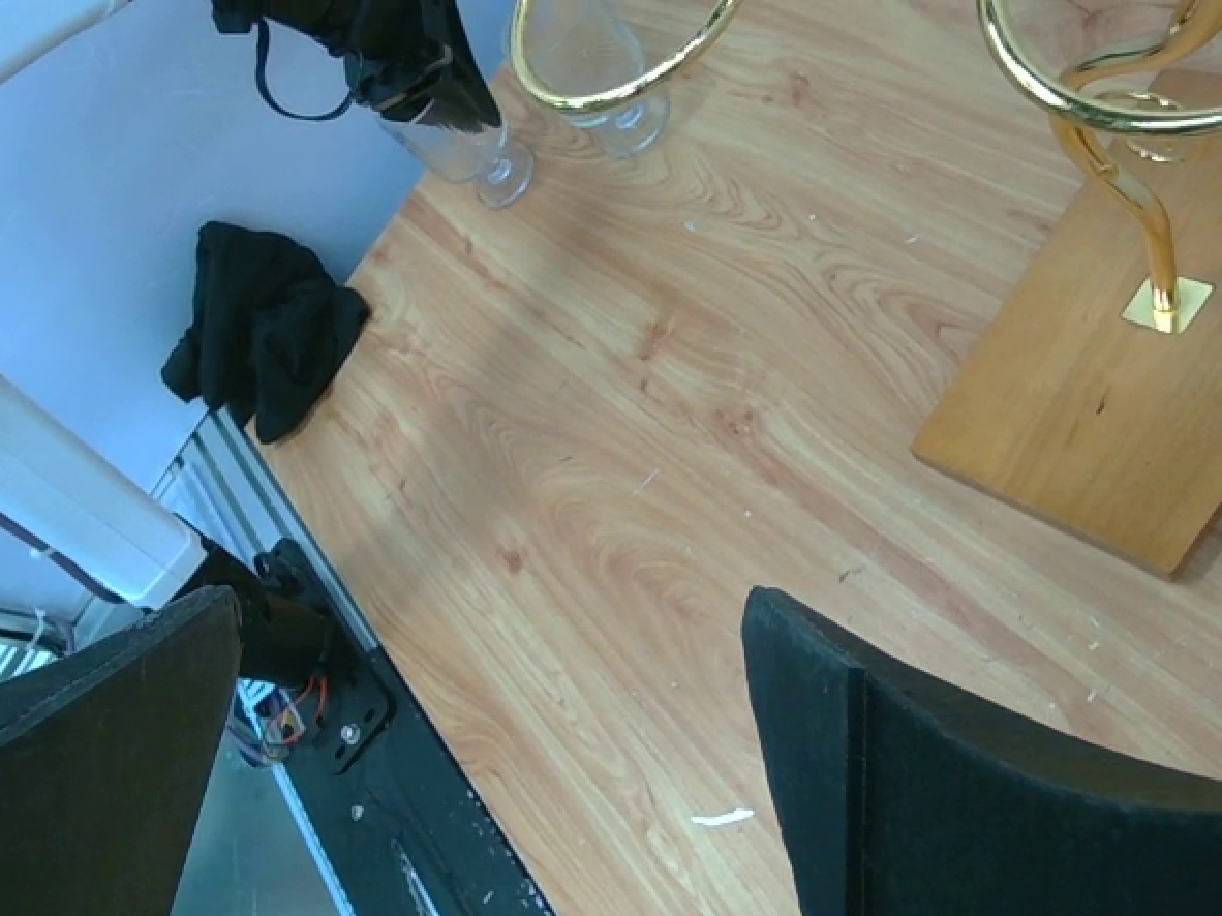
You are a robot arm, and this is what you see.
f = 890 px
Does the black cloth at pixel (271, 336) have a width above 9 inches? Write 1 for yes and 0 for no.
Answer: 0
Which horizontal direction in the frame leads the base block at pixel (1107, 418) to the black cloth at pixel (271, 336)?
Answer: Left.
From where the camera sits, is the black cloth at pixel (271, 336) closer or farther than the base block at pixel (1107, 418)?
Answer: Farther.
